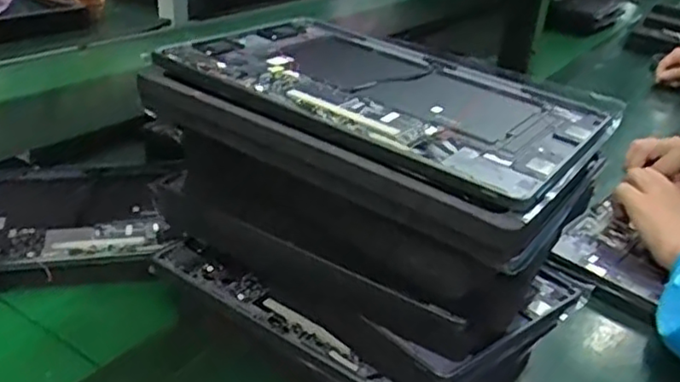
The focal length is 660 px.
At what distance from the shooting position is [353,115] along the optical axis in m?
0.387

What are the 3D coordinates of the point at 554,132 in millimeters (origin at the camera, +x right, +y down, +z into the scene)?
(133, -36, 412)

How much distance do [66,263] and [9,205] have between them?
11.0 cm

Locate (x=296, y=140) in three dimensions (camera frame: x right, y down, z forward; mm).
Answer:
(-24, -28, 363)

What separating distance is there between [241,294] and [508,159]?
0.224 m

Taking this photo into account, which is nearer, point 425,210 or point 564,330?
point 425,210

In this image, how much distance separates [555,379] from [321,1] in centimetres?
125.2

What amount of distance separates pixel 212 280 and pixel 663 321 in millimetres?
341

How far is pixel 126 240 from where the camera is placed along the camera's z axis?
57.7cm

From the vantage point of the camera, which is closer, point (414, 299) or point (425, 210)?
point (425, 210)

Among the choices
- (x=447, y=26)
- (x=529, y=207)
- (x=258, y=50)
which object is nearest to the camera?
(x=529, y=207)

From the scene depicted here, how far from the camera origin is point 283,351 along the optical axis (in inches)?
17.76

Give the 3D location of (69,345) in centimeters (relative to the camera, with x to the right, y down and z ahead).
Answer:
(-20.1, 11.5, 49.5)

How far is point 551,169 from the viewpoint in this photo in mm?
362

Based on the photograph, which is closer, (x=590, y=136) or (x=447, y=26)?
(x=590, y=136)

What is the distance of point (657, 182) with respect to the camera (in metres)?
0.613

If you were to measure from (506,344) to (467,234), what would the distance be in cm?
14.6

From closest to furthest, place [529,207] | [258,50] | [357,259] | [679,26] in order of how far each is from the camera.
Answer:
[529,207] < [357,259] < [258,50] < [679,26]

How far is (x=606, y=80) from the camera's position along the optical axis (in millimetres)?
972

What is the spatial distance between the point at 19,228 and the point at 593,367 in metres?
0.491

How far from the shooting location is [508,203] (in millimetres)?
324

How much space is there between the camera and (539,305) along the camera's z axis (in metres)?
0.479

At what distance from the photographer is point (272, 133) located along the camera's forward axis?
37.1 cm
